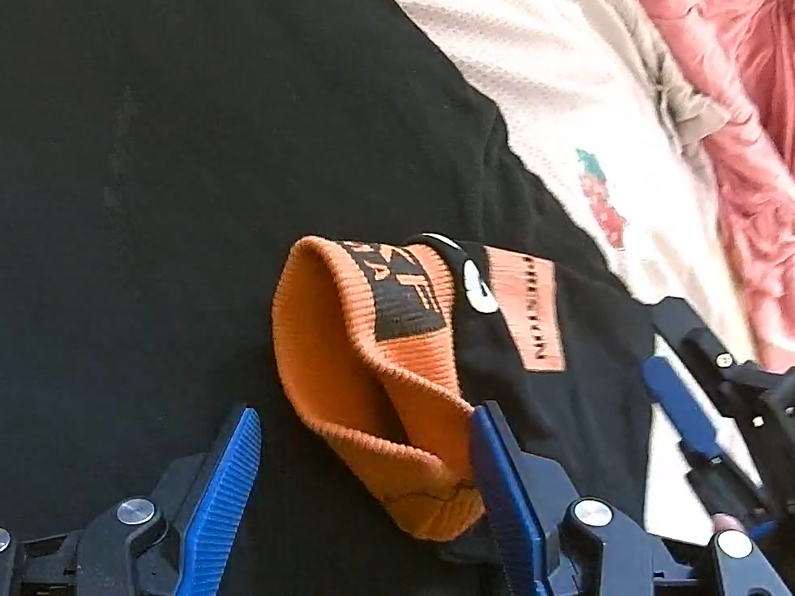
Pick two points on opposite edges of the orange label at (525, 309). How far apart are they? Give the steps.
True size ≈ 4.7 cm
Endpoints: (519, 253), (532, 371)
Size in the image = √((532 − 519)² + (371 − 253)²) = 119 px
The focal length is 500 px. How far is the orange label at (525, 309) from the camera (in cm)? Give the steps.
Depth = focal length × true size / size in the image = 500 × 4.7 / 119 = 19.7 cm
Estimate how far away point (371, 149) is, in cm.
16.5
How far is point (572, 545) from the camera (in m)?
0.070
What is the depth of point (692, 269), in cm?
39.3
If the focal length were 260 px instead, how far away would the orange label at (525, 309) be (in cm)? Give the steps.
Depth = focal length × true size / size in the image = 260 × 4.7 / 119 = 10.3 cm
